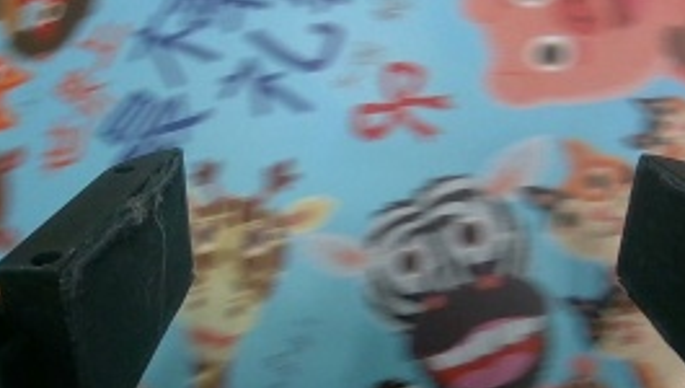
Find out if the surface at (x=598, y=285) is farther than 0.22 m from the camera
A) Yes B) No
B)
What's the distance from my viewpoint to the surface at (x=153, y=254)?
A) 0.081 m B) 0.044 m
A)
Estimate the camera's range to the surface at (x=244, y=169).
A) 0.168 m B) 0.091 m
A)
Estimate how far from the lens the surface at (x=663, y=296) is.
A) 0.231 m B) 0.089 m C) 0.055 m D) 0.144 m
B)
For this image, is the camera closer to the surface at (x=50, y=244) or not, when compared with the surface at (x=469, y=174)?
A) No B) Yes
B)
